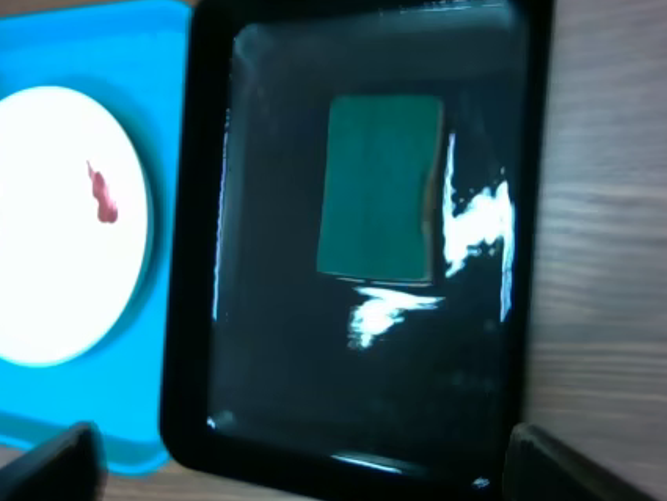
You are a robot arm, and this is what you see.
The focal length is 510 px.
* **lateral and vertical end effector move to the green sponge near column 386, row 129:** Right by 4.1 cm; up by 2.6 cm
* **tool tip to the green sponge near column 386, row 129 along axis:** 19.2 cm
* **the glossy black tray near column 344, row 380 offset from the jaw tips along pointing direction:** 16.6 cm
* **L/R of the glossy black tray near column 344, row 380 w.r.t. gripper:** Right
